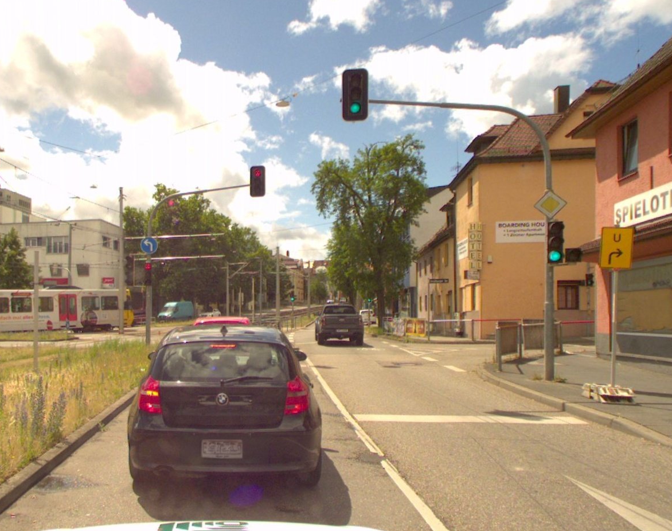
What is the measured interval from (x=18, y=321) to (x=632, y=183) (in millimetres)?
36620

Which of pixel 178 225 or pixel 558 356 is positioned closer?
pixel 558 356

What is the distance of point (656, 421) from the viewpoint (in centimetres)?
805

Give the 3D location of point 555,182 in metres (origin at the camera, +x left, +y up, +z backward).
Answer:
(-9.41, 3.61, -29.41)

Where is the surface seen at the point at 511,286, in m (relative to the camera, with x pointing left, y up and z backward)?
(-7.58, -1.09, -28.93)

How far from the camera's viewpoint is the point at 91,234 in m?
64.2

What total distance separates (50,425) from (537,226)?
26704 mm

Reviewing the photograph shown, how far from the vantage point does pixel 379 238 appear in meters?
37.9

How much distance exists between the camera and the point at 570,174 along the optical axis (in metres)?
29.5

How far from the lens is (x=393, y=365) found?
1639 cm

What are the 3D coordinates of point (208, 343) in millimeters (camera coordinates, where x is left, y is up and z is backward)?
(1096, -649, -4551)

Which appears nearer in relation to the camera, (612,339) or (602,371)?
(602,371)

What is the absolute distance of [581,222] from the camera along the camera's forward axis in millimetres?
29287

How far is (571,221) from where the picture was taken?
29.3 meters

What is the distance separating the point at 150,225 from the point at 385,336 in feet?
166

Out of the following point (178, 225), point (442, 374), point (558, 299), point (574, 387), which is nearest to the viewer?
point (574, 387)

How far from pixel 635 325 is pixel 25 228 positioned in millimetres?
67590

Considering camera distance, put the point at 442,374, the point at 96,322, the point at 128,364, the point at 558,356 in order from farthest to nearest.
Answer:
the point at 96,322 → the point at 558,356 → the point at 442,374 → the point at 128,364

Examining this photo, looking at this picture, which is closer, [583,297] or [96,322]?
[583,297]

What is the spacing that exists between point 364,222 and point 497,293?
1181 cm

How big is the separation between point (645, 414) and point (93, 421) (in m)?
7.35

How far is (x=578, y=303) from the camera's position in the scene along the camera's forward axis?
2961 cm

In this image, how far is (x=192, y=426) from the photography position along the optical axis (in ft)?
14.1
